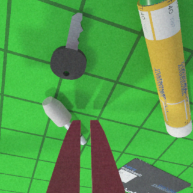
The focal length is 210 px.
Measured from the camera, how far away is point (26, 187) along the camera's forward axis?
23.1 centimetres

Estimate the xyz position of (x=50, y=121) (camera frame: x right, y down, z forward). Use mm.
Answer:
(-36, 20, 163)

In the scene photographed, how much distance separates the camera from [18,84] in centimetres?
13.9

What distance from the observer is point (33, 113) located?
0.157 m

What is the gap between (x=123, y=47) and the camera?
0.400 feet

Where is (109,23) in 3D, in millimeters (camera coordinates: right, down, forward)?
(7, -41, 112)

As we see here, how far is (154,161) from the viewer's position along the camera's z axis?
199mm

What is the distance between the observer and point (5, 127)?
166mm

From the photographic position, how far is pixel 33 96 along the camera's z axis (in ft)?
0.479

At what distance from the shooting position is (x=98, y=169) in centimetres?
11.4

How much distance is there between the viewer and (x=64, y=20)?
11.1 centimetres

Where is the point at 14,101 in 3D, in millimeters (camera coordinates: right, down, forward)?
(-60, 4, 149)

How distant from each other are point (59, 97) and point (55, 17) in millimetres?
57
